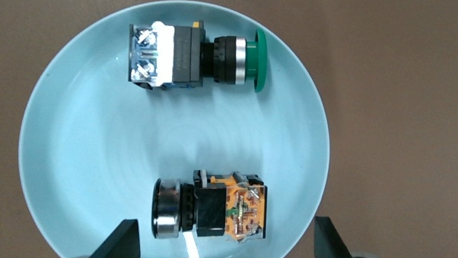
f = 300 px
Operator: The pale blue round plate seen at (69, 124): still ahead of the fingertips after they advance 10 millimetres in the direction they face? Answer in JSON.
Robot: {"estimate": true}
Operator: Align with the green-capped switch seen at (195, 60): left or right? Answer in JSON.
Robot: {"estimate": "left"}
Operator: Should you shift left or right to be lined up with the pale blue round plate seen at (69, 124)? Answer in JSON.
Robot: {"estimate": "left"}
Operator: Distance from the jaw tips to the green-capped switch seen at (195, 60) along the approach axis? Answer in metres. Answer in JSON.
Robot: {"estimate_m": 0.012}
